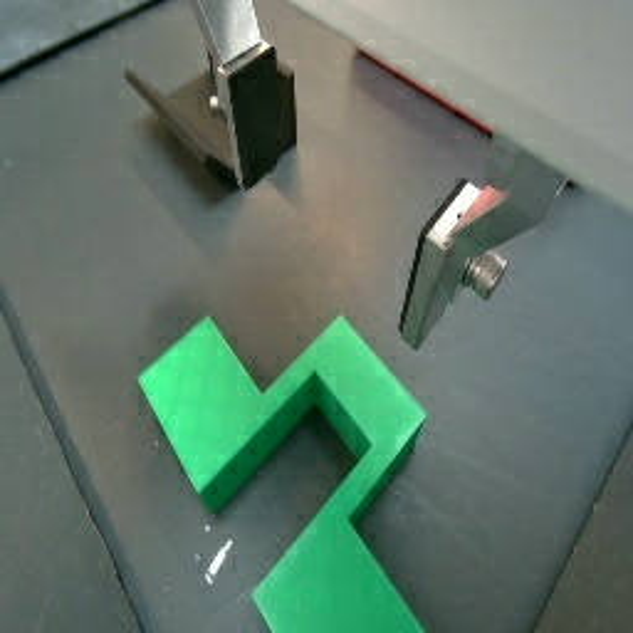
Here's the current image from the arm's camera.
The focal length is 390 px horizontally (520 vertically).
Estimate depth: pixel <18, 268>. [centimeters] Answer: 27.9 cm, roughly.
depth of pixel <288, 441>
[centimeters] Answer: The camera is 21.6 cm from pixel <288, 441>.
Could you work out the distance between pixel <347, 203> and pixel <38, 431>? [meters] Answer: Somewhere around 0.228 m.
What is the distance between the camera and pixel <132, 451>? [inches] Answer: I'd say 8.5 in.
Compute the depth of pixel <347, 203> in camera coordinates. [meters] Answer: That's 0.296 m.
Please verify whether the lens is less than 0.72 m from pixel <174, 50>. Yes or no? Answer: yes
